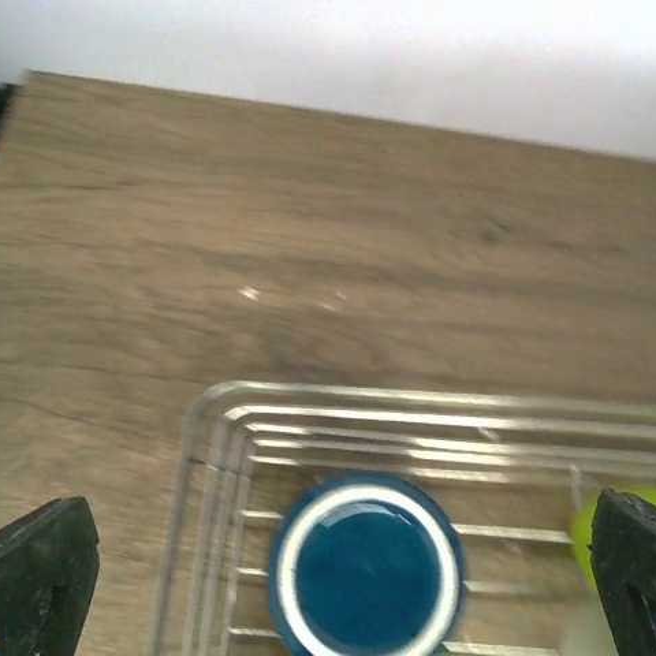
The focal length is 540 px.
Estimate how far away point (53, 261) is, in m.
0.373
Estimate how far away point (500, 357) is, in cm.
36.5
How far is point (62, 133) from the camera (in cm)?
40.7
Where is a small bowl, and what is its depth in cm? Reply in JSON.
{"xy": [366, 567], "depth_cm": 21.3}
